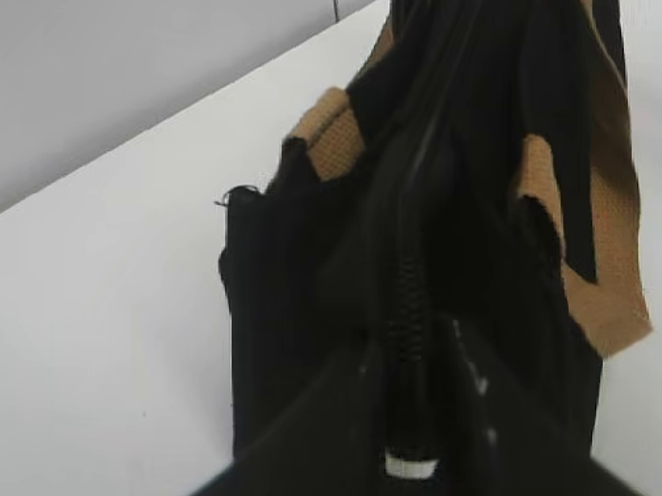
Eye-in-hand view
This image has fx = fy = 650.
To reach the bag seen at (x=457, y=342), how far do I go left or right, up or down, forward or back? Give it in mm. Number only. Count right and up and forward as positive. 7, 13, -13
